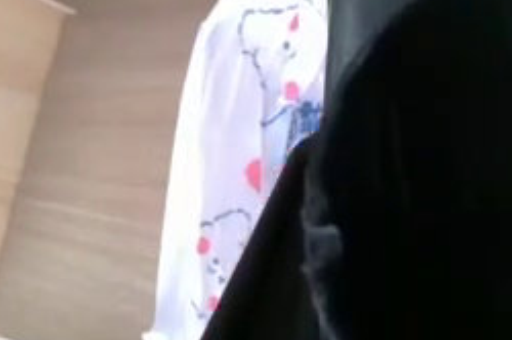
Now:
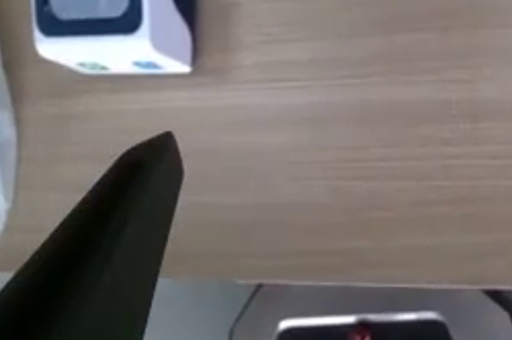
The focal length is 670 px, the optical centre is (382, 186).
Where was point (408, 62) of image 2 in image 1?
out of view
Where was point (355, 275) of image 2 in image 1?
out of view
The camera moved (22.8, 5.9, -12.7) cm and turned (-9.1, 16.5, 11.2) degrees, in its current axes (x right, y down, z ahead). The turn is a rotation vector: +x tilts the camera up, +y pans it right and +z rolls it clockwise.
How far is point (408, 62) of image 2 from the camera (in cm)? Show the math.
Match in image 1: out of view, so can't triangulate
Depth by eye ~ 43.0 cm
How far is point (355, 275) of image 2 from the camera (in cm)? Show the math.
Match in image 1: out of view, so can't triangulate
Depth by eye ~ 43.8 cm
